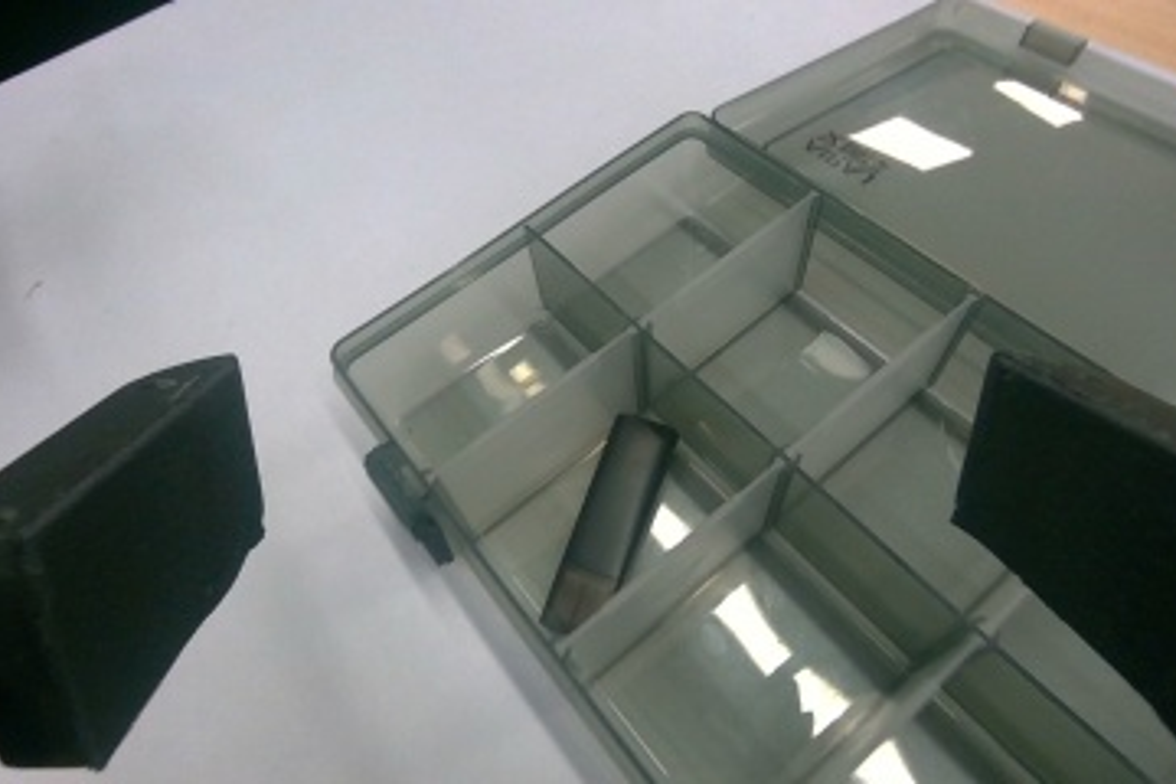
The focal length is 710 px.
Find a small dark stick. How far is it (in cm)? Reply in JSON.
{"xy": [612, 524], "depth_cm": 18.3}
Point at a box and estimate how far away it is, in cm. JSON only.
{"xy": [717, 328], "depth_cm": 20.4}
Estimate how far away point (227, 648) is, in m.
0.189
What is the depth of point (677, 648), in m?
0.174
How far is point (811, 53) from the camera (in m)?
0.281
